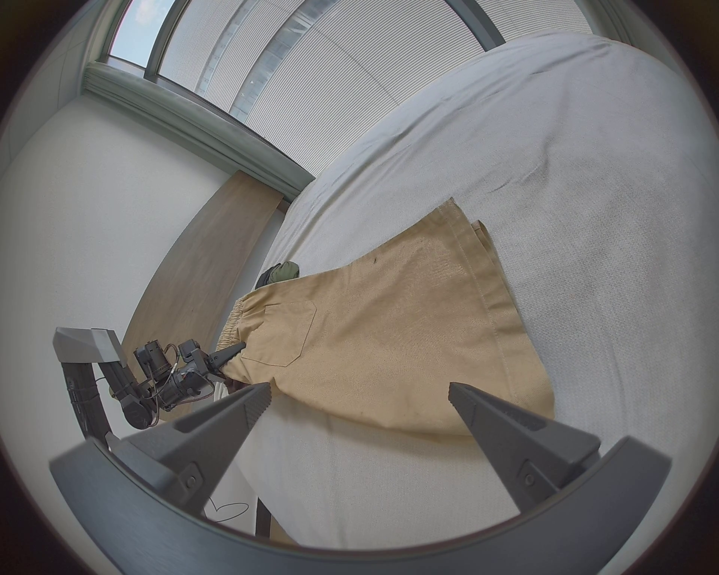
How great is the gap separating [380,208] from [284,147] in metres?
1.209

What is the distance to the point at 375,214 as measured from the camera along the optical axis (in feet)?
1.158

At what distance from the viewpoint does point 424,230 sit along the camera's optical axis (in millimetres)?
225

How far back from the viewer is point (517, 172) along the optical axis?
0.531ft

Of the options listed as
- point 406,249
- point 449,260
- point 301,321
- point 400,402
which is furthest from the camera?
point 301,321

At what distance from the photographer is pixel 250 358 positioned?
11.68 inches

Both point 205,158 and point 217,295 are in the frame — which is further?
point 205,158

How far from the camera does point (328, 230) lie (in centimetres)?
49.2

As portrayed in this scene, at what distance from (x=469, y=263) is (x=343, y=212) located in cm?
37.9

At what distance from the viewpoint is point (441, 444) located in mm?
119

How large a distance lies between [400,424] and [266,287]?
0.352 metres

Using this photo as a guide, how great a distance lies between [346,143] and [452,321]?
1.301m

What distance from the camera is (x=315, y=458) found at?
19.3 cm

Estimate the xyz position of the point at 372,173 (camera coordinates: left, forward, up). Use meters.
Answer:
(-0.036, 0.462, 0.299)

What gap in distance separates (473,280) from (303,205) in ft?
3.247

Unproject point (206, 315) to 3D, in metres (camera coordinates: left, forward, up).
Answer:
(0.725, 0.776, -0.127)

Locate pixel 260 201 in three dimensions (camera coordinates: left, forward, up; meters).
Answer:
(0.667, 1.167, 0.589)

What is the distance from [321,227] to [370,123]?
90.5 centimetres

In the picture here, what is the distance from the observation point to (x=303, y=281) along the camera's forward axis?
348 millimetres

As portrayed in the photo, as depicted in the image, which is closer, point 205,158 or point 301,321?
point 301,321

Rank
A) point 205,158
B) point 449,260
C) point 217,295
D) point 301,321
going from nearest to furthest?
1. point 449,260
2. point 301,321
3. point 217,295
4. point 205,158

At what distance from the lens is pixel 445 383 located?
0.457 ft
